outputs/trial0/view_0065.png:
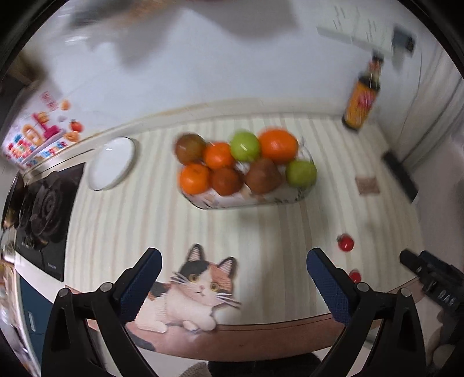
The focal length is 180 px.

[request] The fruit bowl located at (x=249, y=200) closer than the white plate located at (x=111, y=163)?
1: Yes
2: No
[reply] 1
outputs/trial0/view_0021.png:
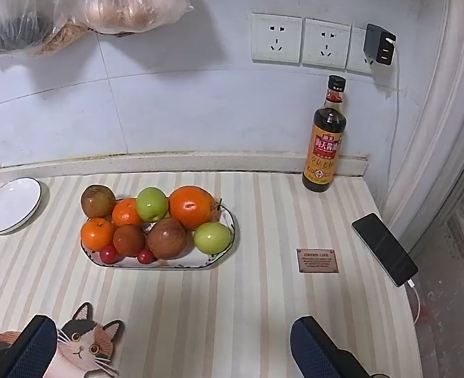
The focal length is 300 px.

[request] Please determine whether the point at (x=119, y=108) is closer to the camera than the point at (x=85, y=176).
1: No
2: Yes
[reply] 2
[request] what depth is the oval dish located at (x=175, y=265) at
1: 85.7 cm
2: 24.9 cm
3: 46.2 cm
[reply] 3
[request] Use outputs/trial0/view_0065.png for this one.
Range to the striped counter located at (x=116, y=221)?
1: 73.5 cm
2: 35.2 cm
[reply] 2
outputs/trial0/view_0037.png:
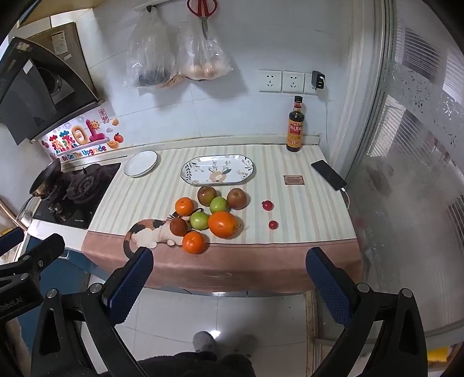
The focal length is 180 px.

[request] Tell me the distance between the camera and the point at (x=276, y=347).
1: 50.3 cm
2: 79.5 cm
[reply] 2
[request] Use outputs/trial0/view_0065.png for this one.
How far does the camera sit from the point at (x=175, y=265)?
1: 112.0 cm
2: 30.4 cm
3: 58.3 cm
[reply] 2
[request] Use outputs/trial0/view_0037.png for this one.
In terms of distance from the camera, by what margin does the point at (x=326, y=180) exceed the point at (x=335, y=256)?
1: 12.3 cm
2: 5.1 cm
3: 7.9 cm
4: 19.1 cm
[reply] 4
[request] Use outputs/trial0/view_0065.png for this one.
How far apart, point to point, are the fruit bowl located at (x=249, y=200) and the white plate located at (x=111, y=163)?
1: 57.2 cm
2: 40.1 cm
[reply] 2
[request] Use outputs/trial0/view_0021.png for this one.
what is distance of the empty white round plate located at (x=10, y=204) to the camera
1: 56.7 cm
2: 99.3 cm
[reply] 1
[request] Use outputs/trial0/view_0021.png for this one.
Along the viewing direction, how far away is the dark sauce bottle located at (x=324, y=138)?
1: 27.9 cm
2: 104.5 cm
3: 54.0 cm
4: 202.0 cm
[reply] 3
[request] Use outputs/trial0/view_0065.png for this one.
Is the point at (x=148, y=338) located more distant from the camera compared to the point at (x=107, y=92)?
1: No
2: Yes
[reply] 1
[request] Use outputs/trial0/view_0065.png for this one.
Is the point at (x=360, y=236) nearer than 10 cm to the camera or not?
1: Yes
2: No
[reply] 2
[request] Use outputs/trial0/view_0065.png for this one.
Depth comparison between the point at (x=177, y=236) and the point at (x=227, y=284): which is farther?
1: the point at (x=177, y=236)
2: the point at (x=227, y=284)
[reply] 1
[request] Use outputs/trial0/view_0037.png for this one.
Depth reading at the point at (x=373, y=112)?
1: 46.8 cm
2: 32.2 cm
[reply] 1
